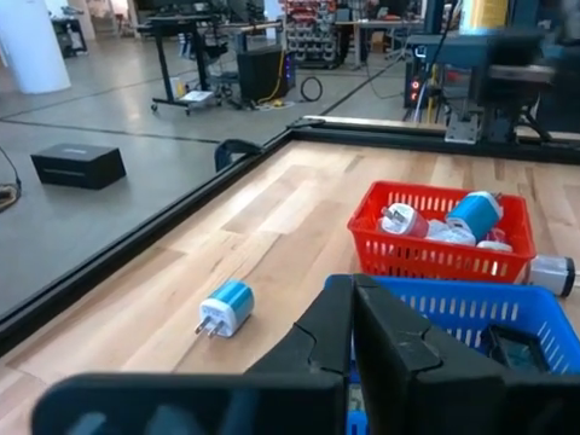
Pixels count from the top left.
Question: 20 in — is point column 88, row 290 closer than that to the camera? True or false?
Answer: true

Question: Need depth of point column 438, row 19 from the camera. (in inches) No need to be exact.
Answer: 40

Question: How much distance separates the camera from point column 386, row 291 in inches? No need to be exact.
Answer: 4

Question: Which lies at the greater depth: point column 62, row 376 or point column 250, row 144?
Answer: point column 250, row 144

Question: Which is at a greater distance from the camera, point column 62, row 219 or point column 384, row 40?
Answer: point column 384, row 40

Question: Straight-line distance, point column 62, row 376 to point column 62, row 219 in inches? No need to be exact.
Answer: 94

